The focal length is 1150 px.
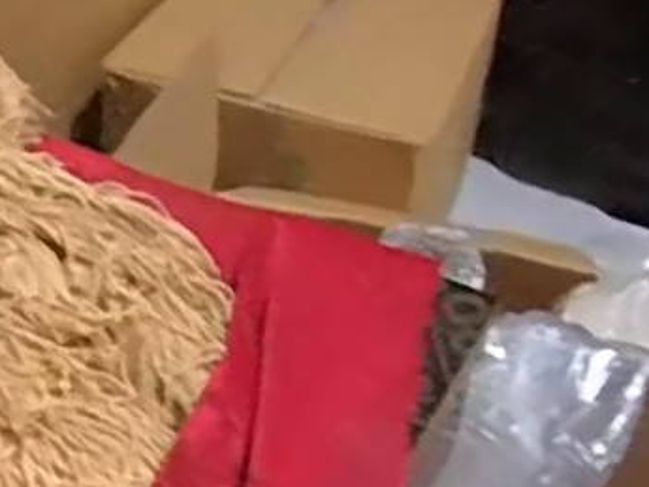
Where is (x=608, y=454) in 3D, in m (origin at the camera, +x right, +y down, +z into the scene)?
(0.197, 0.146, 0.803)

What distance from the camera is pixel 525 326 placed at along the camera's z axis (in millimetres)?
848

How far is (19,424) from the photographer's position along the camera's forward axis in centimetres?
49.7

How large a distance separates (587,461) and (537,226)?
1.425m

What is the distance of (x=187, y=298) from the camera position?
568mm

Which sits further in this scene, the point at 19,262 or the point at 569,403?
the point at 569,403

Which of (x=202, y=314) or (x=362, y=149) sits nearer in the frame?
(x=202, y=314)

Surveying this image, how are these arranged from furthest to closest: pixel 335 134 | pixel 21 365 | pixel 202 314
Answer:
1. pixel 335 134
2. pixel 202 314
3. pixel 21 365

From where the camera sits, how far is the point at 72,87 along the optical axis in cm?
172.7

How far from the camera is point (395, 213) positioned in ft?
5.155

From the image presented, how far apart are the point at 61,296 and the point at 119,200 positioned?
3.37 inches

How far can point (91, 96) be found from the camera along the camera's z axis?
5.563 ft

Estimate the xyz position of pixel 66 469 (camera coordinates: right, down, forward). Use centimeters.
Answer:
(-11.3, 9.9, 49.6)

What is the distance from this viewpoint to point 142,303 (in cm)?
55.3

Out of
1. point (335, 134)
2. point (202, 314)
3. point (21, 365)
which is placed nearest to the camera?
point (21, 365)

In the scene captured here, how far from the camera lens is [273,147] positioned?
1.534 m

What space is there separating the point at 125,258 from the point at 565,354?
392 millimetres

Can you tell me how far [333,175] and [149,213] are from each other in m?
0.954

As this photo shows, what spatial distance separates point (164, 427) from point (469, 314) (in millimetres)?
210

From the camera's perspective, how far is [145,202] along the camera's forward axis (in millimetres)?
610

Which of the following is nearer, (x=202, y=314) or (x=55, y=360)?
(x=55, y=360)

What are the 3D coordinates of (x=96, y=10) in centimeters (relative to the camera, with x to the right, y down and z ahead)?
(-32.0, -32.7, 160.9)

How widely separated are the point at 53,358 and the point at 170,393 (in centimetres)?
5.8
